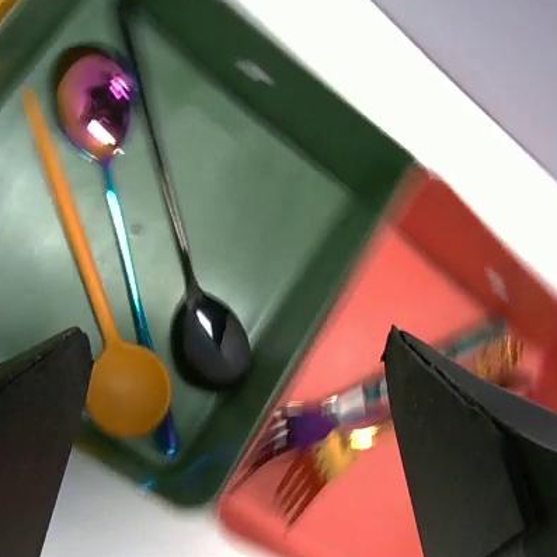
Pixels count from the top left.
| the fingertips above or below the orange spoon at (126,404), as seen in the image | Above |
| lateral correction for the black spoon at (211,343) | Left |
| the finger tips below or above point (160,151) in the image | Below |
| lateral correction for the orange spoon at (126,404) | Left |
